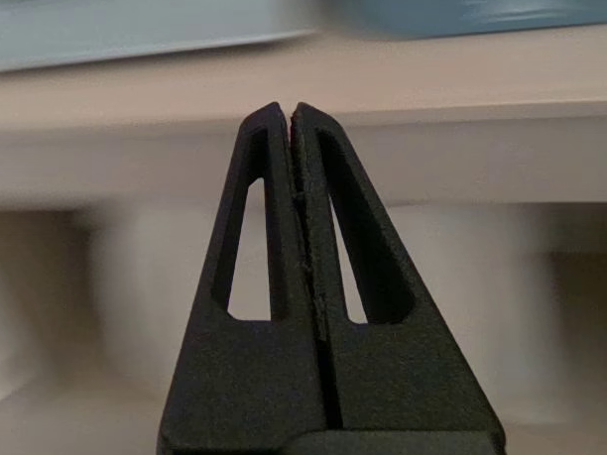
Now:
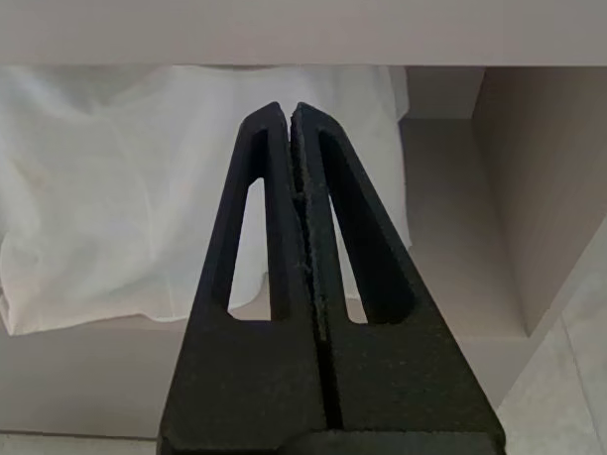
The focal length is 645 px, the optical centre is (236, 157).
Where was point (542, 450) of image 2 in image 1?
out of view
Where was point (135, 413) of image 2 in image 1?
out of view
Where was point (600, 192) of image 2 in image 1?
out of view
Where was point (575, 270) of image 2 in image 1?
out of view
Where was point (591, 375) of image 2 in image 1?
out of view
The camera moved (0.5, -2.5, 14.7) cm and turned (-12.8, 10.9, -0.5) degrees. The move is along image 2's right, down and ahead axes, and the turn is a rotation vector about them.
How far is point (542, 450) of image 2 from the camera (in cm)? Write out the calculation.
In image 1: out of view, so can't triangulate
Depth ≈ 101.0 cm
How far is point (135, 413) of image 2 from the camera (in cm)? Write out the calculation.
In image 1: out of view, so can't triangulate
Depth ≈ 92.2 cm
